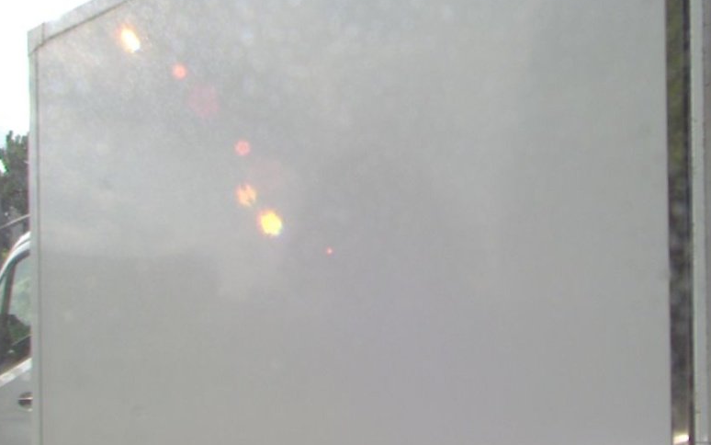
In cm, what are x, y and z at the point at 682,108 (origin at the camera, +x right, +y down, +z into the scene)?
(94, -31, 261)

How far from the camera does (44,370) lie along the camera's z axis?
14.6 feet

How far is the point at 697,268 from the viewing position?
2.75 metres

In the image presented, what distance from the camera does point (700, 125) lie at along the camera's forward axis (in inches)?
108

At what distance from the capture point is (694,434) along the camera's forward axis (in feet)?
8.64

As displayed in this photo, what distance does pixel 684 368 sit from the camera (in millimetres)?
2628

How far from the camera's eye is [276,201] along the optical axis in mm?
3383

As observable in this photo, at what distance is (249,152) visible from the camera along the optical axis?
351 centimetres

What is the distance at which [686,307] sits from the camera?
2673 millimetres

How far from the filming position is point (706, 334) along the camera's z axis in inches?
108
